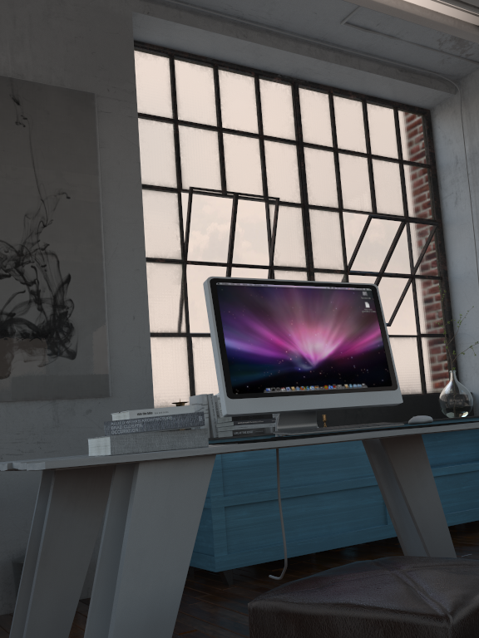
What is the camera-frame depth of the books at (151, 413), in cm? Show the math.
Edges: (111, 416), (203, 407)
True span parallel to the image plane ~ 25.6 cm
Span in pixels = sqrt((203 - 111)**2 + (416 - 407)**2) = 92 px
Focal length ~ 740 px
Depth = focal length * true span / span in pixels = 740 * 25.6 / 92 = 205.9 cm
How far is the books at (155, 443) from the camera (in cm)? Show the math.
Edges: (88, 447), (208, 437)
True span parallel to the image plane ~ 33.2 cm
Span in pixels = sqrt((208 - 88)**2 + (447 - 437)**2) = 120 px
Depth = focal length * true span / span in pixels = 740 * 33.2 / 120 = 204.7 cm
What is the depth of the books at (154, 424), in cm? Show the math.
Edges: (105, 429), (204, 419)
True span parallel to the image plane ~ 27.4 cm
Span in pixels = sqrt((204 - 105)**2 + (429 - 419)**2) = 100 px
Depth = focal length * true span / span in pixels = 740 * 27.4 / 100 = 202.8 cm
